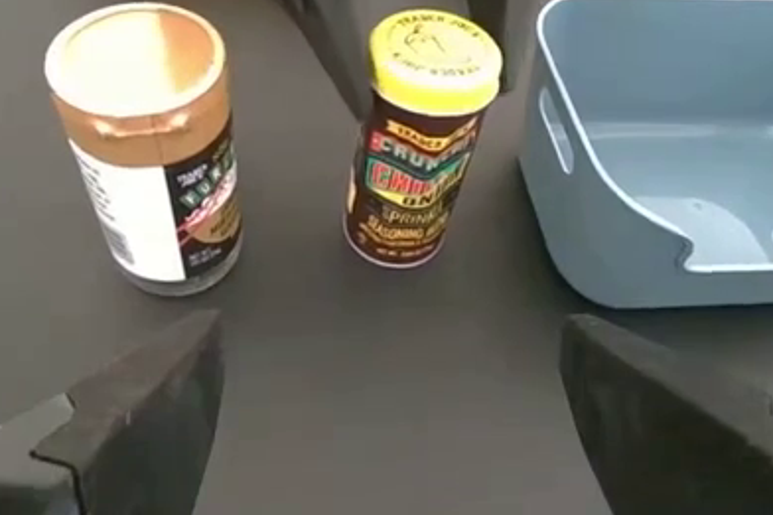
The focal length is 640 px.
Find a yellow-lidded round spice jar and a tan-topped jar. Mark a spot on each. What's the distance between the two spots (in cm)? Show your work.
Yellow-lidded round spice jar: pixel (432, 50), depth ~ 22.7 cm
Tan-topped jar: pixel (133, 62), depth ~ 20.8 cm
Gap across the image ~ 10.1 cm
Depth gap = 22.7 - 20.8 = 1.9 cm
Distance = sqrt(gap across the image**2 + depth gap**2) = sqrt(10.1**2 + 1.9**2) = 10.3 cm
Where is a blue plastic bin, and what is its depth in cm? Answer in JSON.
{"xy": [742, 150], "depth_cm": 36.3}
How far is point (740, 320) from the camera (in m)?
0.296
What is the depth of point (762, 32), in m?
0.329
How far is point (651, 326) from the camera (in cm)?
29.1
